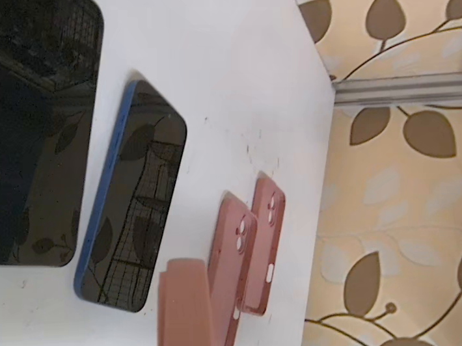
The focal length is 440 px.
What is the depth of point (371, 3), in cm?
60.0
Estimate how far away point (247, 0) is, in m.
0.453
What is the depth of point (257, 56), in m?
0.483
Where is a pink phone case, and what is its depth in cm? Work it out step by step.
Location: (269, 196)
Edges: (251, 313), (272, 180)
Size in the image = √((272 − 251)² + (313 − 180)²) = 135 px
Real size ≈ 15.5 cm
Depth = focal length × real size / size in the image = 440 × 15.5 / 135 = 50.5 cm
